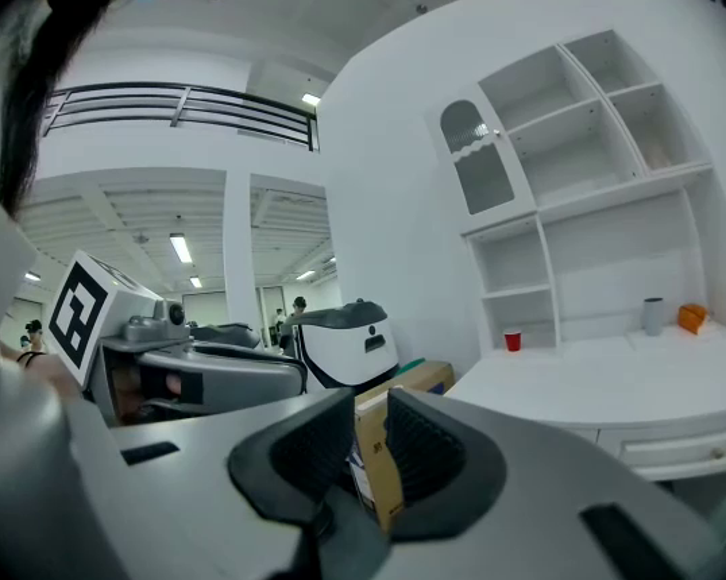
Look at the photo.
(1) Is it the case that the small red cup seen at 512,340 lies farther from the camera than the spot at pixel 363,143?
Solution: No.
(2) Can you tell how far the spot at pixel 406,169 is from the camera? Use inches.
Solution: 47.5 in, roughly.
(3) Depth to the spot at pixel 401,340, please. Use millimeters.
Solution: Depth: 1363 mm.
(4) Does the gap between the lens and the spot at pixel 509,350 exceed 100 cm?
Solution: No.
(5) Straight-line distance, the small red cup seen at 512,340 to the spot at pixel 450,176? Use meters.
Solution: I get 0.711 m.
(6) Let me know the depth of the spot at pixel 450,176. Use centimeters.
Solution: I'd say 74.3 cm.
